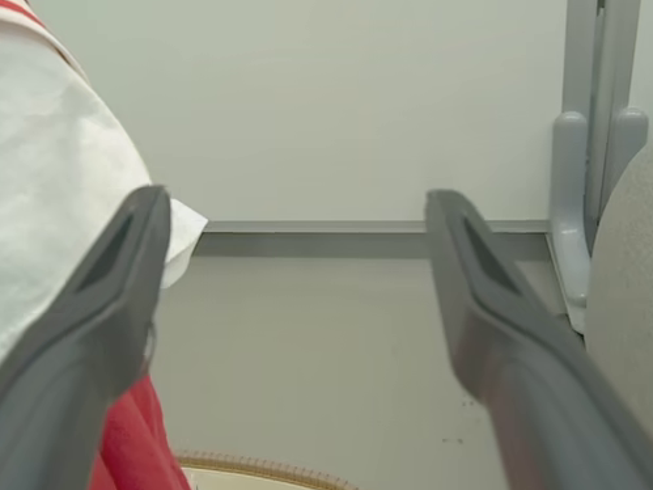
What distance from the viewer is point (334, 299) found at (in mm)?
916

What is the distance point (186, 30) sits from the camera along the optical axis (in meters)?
0.809

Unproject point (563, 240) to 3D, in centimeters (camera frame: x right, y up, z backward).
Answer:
(29.6, 0.8, -83.9)

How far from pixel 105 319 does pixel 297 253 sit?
92.7cm

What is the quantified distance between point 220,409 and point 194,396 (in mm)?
42

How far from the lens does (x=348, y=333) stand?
0.856 meters

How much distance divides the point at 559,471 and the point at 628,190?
529mm

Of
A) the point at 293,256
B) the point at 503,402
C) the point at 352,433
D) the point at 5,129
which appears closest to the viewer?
the point at 503,402

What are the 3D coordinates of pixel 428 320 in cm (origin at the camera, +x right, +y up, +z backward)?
(12.9, -9.5, -86.3)

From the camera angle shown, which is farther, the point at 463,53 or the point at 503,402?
the point at 463,53

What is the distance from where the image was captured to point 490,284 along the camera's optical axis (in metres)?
0.093

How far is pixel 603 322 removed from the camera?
1.873 ft

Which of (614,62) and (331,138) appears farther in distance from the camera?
(331,138)

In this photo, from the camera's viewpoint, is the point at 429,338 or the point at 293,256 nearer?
the point at 429,338

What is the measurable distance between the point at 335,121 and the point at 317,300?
25.1 cm

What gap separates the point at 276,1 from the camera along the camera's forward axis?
769 mm

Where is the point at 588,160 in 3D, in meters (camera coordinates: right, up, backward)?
(0.325, 0.107, -0.822)

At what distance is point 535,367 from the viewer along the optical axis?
80mm

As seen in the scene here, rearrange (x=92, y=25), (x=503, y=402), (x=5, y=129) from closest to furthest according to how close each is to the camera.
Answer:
1. (x=503, y=402)
2. (x=5, y=129)
3. (x=92, y=25)

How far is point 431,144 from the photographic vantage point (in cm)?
85.0

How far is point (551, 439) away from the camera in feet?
0.239

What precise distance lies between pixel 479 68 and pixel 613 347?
39.0 centimetres

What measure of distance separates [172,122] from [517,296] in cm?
85.8
